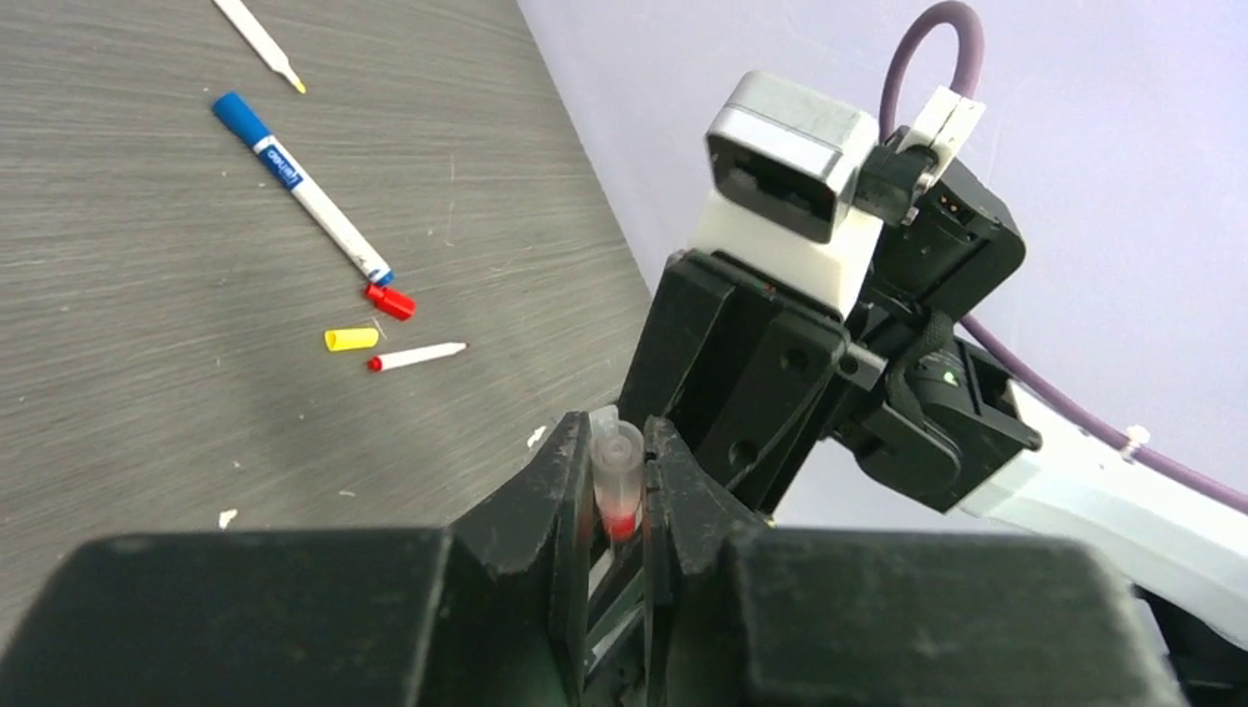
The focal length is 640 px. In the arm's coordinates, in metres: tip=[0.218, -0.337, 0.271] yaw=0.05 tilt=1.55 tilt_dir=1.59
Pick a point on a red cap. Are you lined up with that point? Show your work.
Red cap: pixel (387, 298)
Where the gripper would land if it went straight down: (166, 623)
Error right in the picture ≈ 0.042 m
Error up in the picture ≈ 0.213 m
Picture right, in the arm's axes = (cos(yaw), sin(yaw)) = (cos(0.05), sin(0.05)) = (0.999, 0.050)
Picture up, in the arm's axes = (-sin(yaw), cos(yaw)) = (-0.050, 0.999)
Move = error right * picture right + error up * picture up = 0.042 * (0.999, 0.050) + 0.213 * (-0.050, 0.999) = (0.031, 0.215) m
Target = tip + move = (0.218, -0.337) + (0.031, 0.215) = (0.249, -0.122) m
Distance to move = sqrt(0.031^2 + 0.215^2) = 0.217 m
Lined up (within 0.02 m)? 0.217 >= 0.02, so no
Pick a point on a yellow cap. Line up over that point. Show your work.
Yellow cap: pixel (345, 339)
Where the gripper would land if it went straight down: (166, 623)
Error right in the picture ≈ 0.027 m
Error up in the picture ≈ 0.171 m
Picture right, in the arm's axes = (cos(yaw), sin(yaw)) = (cos(0.05), sin(0.05)) = (0.999, 0.050)
Picture up, in the arm's axes = (-sin(yaw), cos(yaw)) = (-0.050, 0.999)
Move = error right * picture right + error up * picture up = 0.027 * (0.999, 0.050) + 0.171 * (-0.050, 0.999) = (0.018, 0.172) m
Target = tip + move = (0.218, -0.337) + (0.018, 0.172) = (0.236, -0.165) m
Distance to move = sqrt(0.018^2 + 0.172^2) = 0.173 m
Already lined up (within 0.02 m)? 0.173 >= 0.02, so no
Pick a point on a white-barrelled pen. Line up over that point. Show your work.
White-barrelled pen: pixel (258, 43)
Where the gripper would land if it went straight down: (166, 623)
Error right in the picture ≈ -0.096 m, ignoring height (the point only appears right of the landing spot because of the viewpoint)
Error up in the picture ≈ 0.341 m
Picture right, in the arm's axes = (cos(yaw), sin(yaw)) = (cos(0.05), sin(0.05)) = (0.999, 0.050)
Picture up, in the arm's axes = (-sin(yaw), cos(yaw)) = (-0.050, 0.999)
Move = error right * picture right + error up * picture up = -0.096 * (0.999, 0.050) + 0.341 * (-0.050, 0.999) = (-0.113, 0.336) m
Target = tip + move = (0.218, -0.337) + (-0.113, 0.336) = (0.105, -0.001) m
Distance to move = sqrt((-0.113)^2 + 0.336^2) = 0.354 m
Already lined up (within 0.02 m)? 0.354 >= 0.02, so no
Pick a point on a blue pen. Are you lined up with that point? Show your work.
Blue pen: pixel (231, 109)
Where the gripper would land if it went straight down: (166, 623)
Error right in the picture ≈ -0.087 m, ignoring height (the point only appears right of the landing spot because of the viewpoint)
Error up in the picture ≈ 0.272 m
Picture right, in the arm's axes = (cos(yaw), sin(yaw)) = (cos(0.05), sin(0.05)) = (0.999, 0.050)
Picture up, in the arm's axes = (-sin(yaw), cos(yaw)) = (-0.050, 0.999)
Move = error right * picture right + error up * picture up = -0.087 * (0.999, 0.050) + 0.272 * (-0.050, 0.999) = (-0.101, 0.267) m
Target = tip + move = (0.218, -0.337) + (-0.101, 0.267) = (0.117, -0.070) m
Distance to move = sqrt((-0.101)^2 + 0.267^2) = 0.285 m
Lined up (within 0.02 m)? 0.285 >= 0.02, so no
